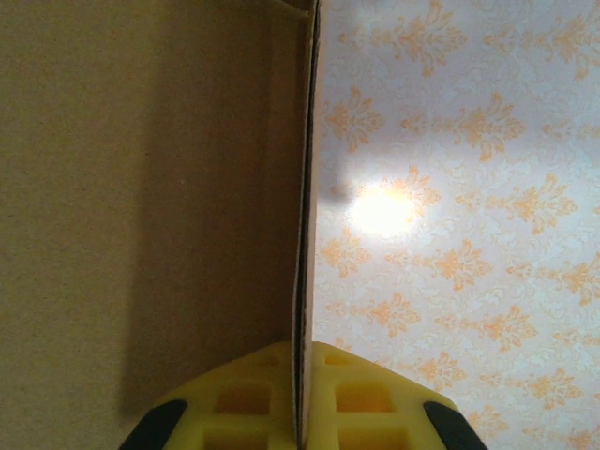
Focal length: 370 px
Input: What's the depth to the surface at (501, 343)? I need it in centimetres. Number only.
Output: 40.7
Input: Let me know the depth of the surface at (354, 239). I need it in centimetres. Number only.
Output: 39.5
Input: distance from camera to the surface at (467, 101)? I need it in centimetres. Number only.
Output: 32.7
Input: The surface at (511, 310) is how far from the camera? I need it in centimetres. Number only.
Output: 39.0
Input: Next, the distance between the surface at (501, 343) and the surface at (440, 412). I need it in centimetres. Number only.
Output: 41.3
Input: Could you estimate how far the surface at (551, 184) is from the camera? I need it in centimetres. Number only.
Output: 33.8
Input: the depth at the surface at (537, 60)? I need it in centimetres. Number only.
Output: 30.5
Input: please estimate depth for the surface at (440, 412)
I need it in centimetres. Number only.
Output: 6.0
